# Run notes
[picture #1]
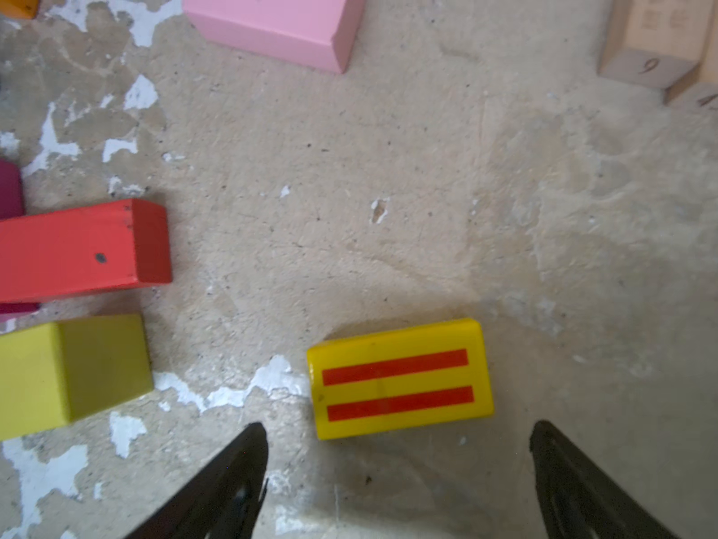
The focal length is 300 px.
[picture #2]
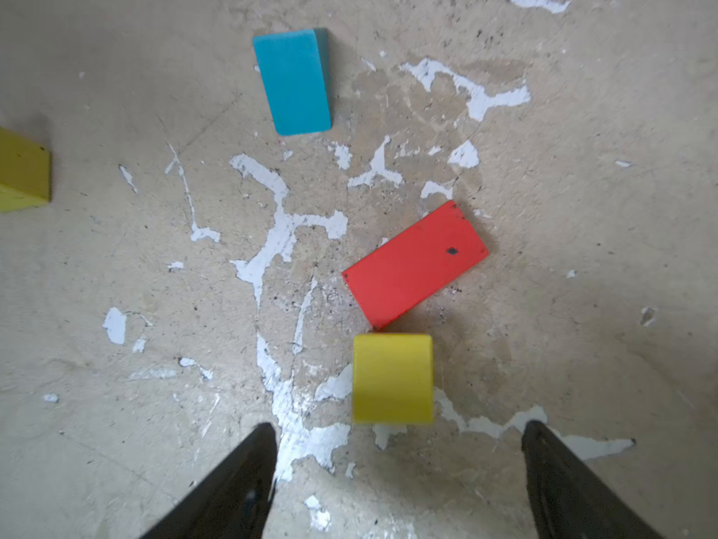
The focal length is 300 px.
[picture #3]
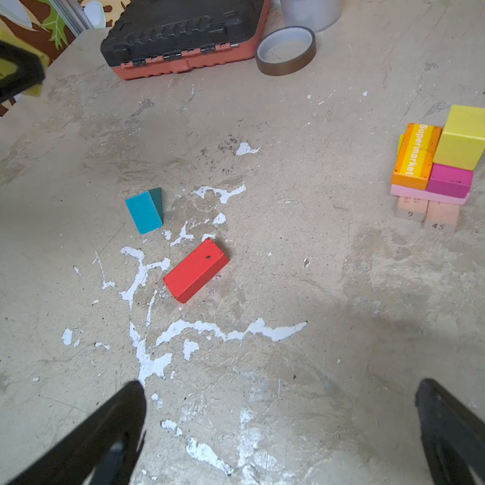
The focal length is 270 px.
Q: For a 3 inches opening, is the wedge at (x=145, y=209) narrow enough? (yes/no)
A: yes
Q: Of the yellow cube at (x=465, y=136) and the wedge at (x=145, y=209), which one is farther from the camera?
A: wedge
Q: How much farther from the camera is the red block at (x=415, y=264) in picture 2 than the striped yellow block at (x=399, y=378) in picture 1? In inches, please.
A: 1.4
